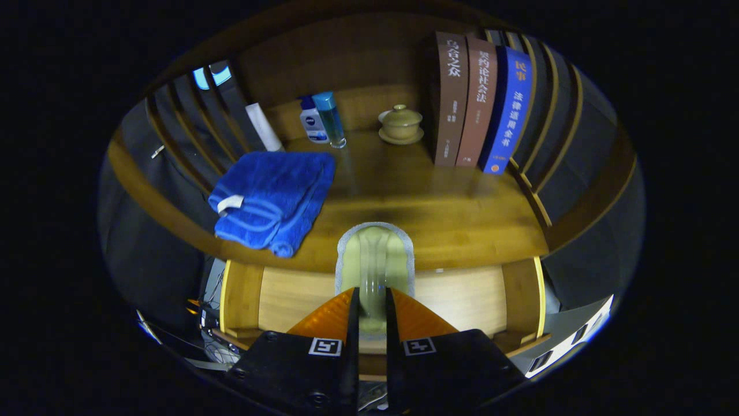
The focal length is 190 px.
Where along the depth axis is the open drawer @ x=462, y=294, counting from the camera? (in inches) about 10.7 in
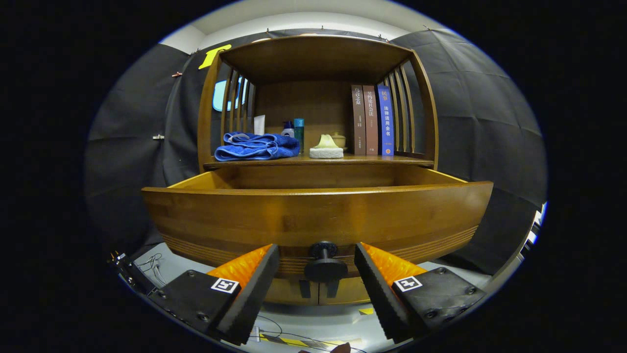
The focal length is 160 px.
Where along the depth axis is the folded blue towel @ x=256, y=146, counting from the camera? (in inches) about 13.3 in
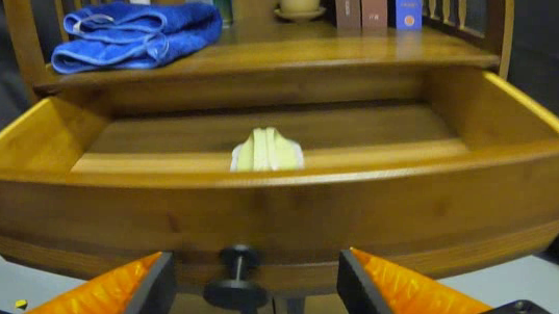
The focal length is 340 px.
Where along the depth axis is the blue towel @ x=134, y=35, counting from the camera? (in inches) about 13.5 in
